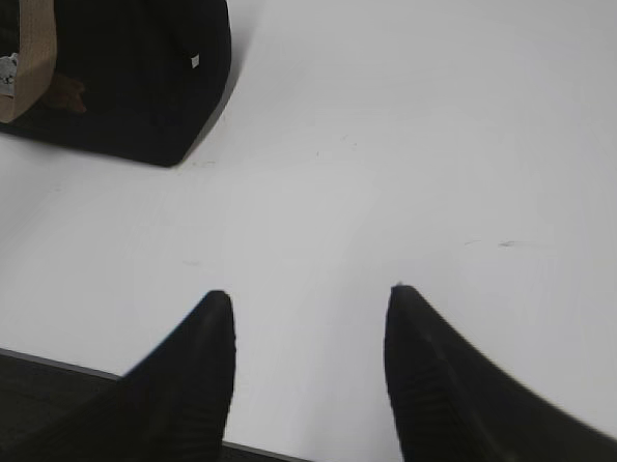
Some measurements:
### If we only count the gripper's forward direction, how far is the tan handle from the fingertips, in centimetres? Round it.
33

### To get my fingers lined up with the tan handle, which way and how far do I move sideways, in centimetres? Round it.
left: 22

